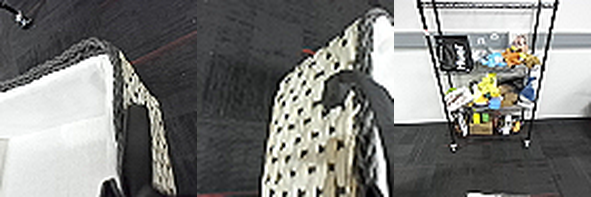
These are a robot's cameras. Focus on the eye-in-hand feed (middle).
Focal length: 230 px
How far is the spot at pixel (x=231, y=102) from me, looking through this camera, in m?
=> Depth: 0.677 metres.
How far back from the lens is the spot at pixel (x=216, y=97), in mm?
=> The camera is 662 millimetres from the spot at pixel (x=216, y=97).
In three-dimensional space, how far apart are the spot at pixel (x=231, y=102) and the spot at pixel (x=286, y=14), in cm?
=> Best guess: 33.7 centimetres.
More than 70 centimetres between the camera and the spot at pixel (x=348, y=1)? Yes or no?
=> yes
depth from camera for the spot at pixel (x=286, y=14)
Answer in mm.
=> Roughly 779 millimetres.
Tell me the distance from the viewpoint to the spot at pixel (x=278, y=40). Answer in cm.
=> Roughly 75.7 centimetres.
